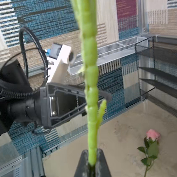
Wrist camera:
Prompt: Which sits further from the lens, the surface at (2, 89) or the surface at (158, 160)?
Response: The surface at (158, 160)

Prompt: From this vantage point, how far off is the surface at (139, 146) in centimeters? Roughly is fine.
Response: 66 centimetres

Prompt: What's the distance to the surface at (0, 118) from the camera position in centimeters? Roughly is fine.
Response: 28 centimetres

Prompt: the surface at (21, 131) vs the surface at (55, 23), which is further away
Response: The surface at (21, 131)

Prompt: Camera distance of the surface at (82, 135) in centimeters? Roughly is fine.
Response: 81 centimetres

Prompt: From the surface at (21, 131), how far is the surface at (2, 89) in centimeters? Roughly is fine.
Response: 53 centimetres

